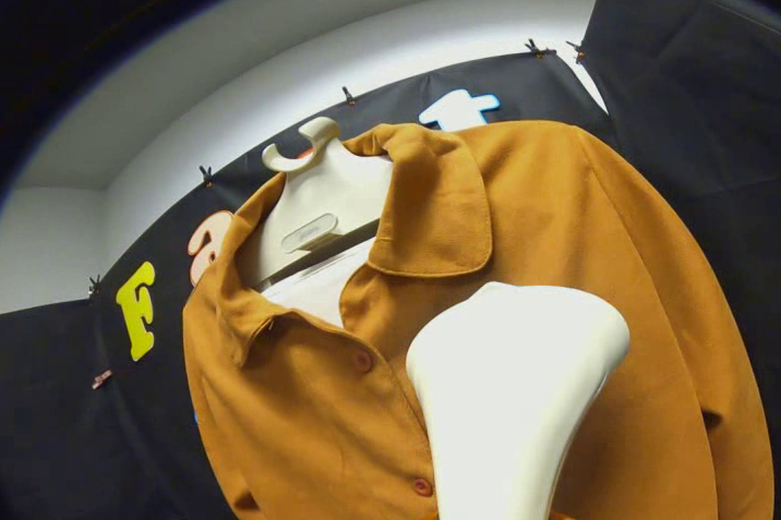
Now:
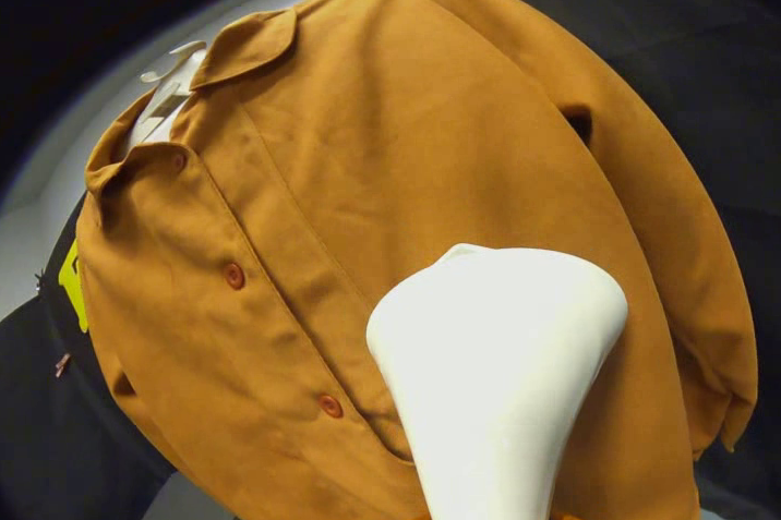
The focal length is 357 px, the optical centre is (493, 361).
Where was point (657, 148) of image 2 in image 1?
[750, 426]
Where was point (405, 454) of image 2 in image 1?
out of view
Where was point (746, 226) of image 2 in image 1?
out of view
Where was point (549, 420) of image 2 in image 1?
moved
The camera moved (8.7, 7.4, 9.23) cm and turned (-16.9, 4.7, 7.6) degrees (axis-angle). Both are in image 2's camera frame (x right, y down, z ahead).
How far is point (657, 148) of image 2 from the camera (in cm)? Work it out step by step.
Same point in image 1: (750, 426)
Lens distortion: too large to triangulate
Depth by eye ≈ 11.6 cm
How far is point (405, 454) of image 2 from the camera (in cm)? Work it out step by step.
Same point in image 1: out of view, so can't triangulate
Depth by eye ≈ 17.7 cm
